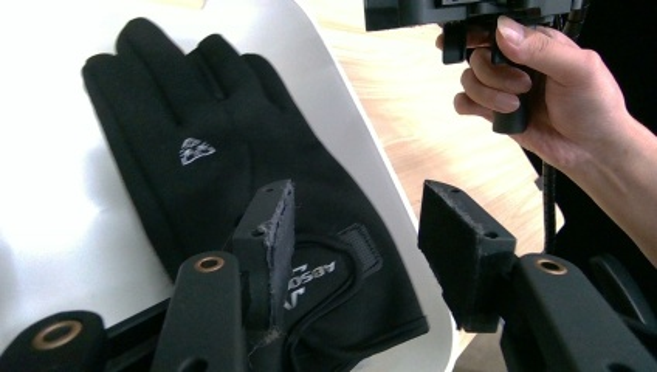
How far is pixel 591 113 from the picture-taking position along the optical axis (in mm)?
219

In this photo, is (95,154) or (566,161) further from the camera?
(566,161)

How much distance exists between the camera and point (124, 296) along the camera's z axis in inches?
7.53

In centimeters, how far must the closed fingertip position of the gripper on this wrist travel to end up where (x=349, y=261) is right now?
4.7

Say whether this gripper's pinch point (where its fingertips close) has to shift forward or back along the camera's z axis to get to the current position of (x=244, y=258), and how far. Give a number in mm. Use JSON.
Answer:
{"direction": "back", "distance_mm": 41}

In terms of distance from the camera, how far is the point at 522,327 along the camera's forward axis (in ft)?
0.21

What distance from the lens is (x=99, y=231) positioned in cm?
19.7

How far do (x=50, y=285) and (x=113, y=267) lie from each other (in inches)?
1.14

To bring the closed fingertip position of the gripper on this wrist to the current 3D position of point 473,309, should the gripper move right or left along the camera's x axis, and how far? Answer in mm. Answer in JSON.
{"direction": "right", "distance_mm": 23}

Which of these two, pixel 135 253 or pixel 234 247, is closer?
pixel 234 247

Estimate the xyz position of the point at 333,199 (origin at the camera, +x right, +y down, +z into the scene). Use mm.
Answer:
(2, 6, 164)

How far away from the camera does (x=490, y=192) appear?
0.50m

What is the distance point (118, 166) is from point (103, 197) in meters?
0.07

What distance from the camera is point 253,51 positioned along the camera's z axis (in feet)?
0.90

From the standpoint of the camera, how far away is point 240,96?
0.18 metres

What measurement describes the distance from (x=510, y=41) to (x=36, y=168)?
0.28 m

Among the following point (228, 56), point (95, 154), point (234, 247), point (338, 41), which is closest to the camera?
point (234, 247)

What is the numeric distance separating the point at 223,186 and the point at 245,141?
0.090 feet

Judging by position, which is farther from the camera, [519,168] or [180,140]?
[519,168]

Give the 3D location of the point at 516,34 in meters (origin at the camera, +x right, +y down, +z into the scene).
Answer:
(0.109, -0.088, 0.194)

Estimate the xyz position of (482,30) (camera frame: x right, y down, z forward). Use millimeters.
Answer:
(111, -112, 240)

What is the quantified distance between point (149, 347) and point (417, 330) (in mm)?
121

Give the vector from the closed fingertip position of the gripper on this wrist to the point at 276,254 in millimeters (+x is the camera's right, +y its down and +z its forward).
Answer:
(-22, 9, -35)

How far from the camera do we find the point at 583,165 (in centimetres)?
24.8

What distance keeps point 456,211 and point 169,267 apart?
117mm

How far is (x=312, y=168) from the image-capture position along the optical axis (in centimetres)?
17.2

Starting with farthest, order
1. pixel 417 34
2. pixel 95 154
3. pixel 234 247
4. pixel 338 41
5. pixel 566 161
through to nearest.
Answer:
pixel 417 34
pixel 338 41
pixel 566 161
pixel 95 154
pixel 234 247
